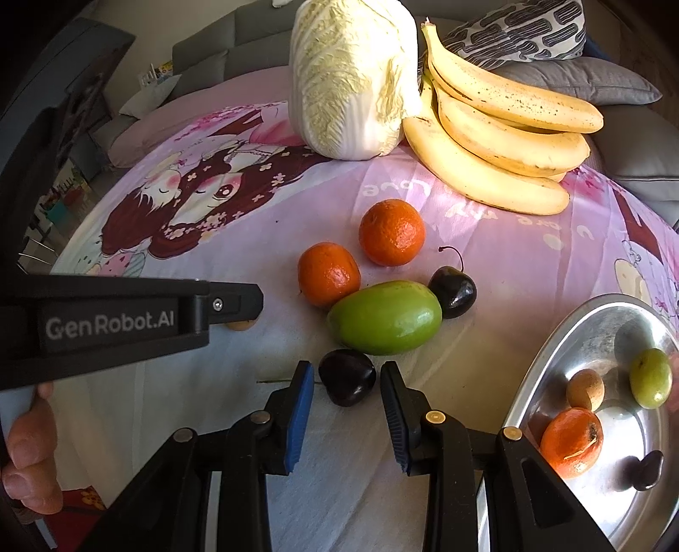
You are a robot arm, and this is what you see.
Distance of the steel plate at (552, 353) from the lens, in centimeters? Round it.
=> 9 centimeters.
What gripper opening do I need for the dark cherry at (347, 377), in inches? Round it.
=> 1 inch.
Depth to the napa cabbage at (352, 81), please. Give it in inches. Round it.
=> 5 inches.
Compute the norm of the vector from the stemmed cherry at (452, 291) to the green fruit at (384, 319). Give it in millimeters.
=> 42 millimeters.
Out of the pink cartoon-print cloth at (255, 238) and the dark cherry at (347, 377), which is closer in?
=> The dark cherry.
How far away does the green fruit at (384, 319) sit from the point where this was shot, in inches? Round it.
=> 5 inches.
